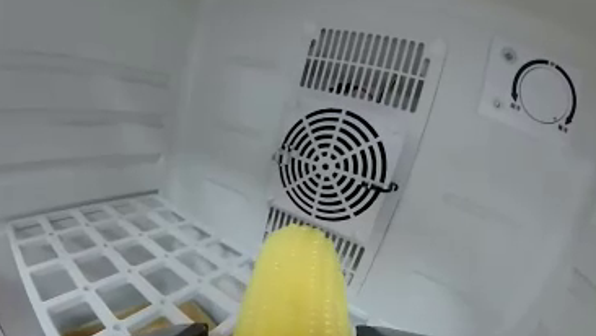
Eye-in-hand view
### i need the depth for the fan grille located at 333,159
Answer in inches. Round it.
7 in

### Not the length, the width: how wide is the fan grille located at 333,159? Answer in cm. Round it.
8 cm

